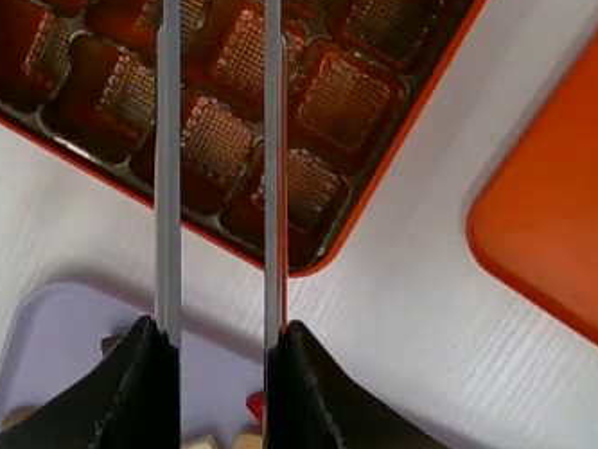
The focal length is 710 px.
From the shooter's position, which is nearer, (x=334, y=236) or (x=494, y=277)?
(x=334, y=236)

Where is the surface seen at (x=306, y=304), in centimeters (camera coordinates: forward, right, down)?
(34.2, 0.3, 3.9)

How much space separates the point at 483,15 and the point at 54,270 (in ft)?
0.777

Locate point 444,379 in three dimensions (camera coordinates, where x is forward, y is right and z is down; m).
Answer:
(0.341, 0.069, 0.074)

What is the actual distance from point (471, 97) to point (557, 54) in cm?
3.8

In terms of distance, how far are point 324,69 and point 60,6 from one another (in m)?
0.125

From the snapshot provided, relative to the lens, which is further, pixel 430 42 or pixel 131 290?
pixel 131 290

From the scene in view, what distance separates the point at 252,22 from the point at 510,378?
0.664 ft

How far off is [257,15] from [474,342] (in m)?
0.180

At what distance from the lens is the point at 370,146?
30.6cm

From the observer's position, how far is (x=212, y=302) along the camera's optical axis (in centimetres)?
34.7

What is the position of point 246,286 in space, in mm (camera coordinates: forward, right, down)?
(343, -26, 30)

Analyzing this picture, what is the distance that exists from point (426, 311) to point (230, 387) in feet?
0.340

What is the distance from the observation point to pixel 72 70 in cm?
32.0

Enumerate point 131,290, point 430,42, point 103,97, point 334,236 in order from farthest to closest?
point 131,290 → point 103,97 → point 430,42 → point 334,236

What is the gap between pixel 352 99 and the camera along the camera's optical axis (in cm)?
31.5

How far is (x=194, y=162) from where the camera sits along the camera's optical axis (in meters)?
0.327

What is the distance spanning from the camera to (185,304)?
34.8 cm

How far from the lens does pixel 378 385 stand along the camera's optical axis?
34.5cm

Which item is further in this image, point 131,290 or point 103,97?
point 131,290

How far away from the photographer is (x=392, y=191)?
32.7 centimetres

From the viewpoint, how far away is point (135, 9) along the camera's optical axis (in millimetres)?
316

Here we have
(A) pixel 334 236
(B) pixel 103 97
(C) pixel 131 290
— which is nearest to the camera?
(A) pixel 334 236
